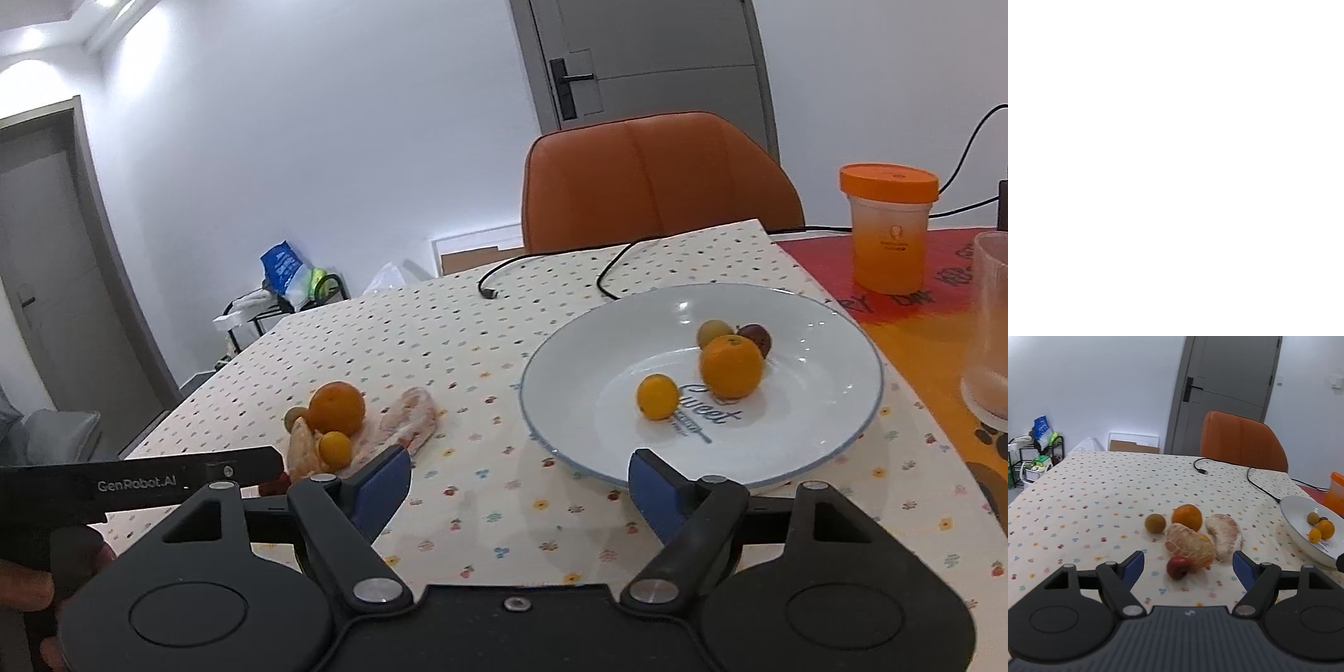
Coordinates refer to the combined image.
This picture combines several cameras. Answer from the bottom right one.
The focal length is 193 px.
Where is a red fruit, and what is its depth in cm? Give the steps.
Position in the image: (1178, 567)
Edge pixels: (1167, 573), (1190, 560)
Size in the image = sqrt((1190 - 1167)^2 + (573 - 560)^2) = 26 px
Physical size: about 2.7 cm
Distance from the camera = focal length * physical size / size in the image = 193 * 2.7 / 26 = 20.0 cm
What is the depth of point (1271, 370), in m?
1.370
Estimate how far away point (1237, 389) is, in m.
1.467
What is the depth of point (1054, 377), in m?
1.116
